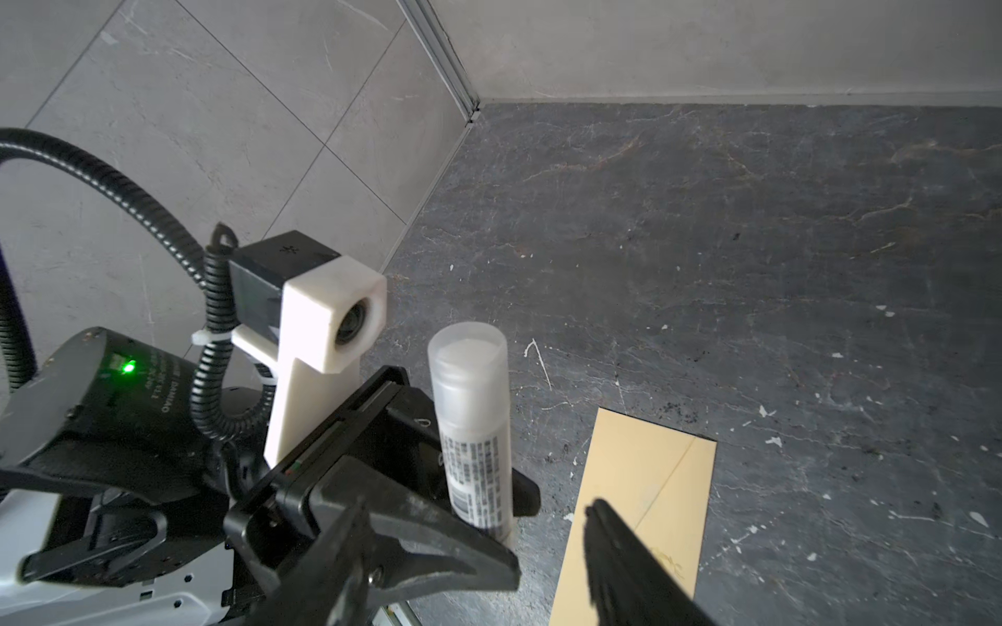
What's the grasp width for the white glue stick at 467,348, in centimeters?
2.3 centimeters
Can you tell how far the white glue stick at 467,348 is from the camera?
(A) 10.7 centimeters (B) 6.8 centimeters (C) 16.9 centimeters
(A) 10.7 centimeters
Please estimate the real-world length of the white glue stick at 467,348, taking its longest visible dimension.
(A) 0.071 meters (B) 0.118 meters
(A) 0.071 meters
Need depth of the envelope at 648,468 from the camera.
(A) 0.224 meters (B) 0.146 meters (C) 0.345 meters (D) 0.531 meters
(C) 0.345 meters
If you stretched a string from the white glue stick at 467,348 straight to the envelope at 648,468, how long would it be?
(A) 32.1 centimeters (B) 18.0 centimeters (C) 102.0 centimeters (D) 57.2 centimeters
(A) 32.1 centimeters
